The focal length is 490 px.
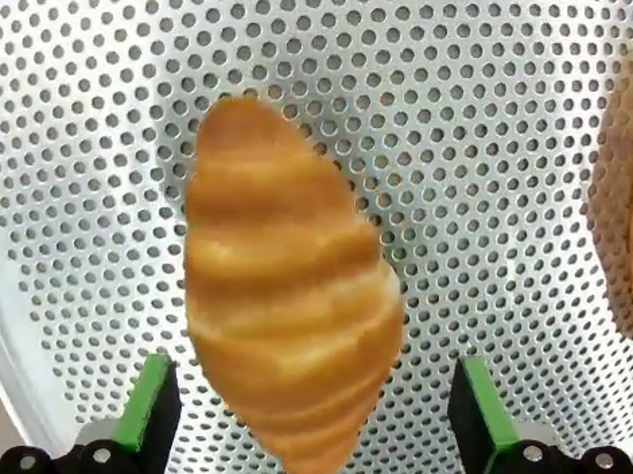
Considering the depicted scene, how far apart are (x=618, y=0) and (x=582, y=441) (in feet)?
0.721

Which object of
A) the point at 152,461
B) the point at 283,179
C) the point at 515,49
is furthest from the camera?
the point at 515,49

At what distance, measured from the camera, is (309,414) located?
146 mm

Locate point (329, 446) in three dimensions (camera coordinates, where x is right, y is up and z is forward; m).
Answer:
(0.005, -0.074, 0.163)

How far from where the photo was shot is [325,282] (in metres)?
0.134

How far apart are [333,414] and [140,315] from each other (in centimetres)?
8.4

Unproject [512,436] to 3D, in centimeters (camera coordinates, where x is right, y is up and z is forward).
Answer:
(4.2, -4.3, 9.4)

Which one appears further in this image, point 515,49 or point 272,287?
point 515,49

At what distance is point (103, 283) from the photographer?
175 mm

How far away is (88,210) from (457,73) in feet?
0.456

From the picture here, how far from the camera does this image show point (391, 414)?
205mm

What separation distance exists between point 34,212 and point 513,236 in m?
0.184

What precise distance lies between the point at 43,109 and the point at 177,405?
111 mm

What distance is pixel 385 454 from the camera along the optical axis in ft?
0.702

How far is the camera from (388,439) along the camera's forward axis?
21.1 centimetres

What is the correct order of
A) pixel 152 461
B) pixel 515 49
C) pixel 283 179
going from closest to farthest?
pixel 152 461
pixel 283 179
pixel 515 49

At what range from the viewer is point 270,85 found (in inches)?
6.04

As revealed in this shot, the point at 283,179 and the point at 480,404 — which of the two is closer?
the point at 480,404

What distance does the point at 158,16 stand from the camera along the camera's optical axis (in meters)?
0.142

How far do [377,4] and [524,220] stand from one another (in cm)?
9.6

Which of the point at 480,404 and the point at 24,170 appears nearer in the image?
the point at 480,404

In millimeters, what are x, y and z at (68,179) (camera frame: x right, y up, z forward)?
(-89, 20, 160)

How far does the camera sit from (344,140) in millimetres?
163
